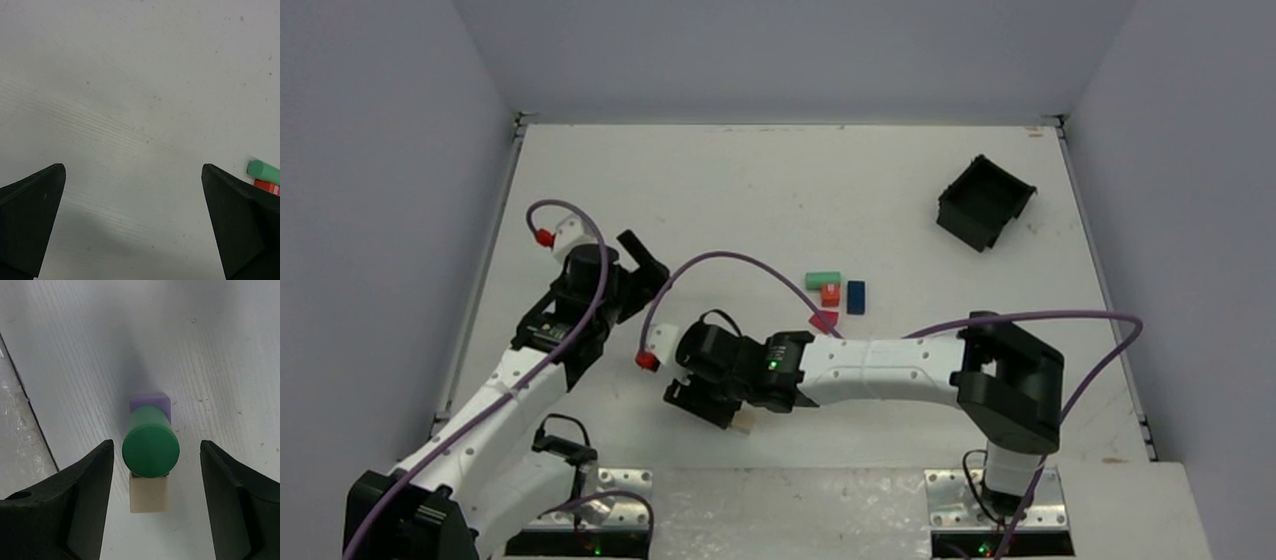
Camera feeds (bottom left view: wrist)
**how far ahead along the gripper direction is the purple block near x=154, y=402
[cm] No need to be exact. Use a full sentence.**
The forward distance from the fingertips along the gripper's axis to the purple block near x=154, y=402 is 4 cm.

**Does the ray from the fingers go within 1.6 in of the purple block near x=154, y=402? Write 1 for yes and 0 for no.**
1

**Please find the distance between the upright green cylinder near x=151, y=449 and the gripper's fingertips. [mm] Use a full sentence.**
From the end effector fingertips to the upright green cylinder near x=151, y=449 it is 21 mm.

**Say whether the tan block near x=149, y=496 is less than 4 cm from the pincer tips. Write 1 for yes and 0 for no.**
0

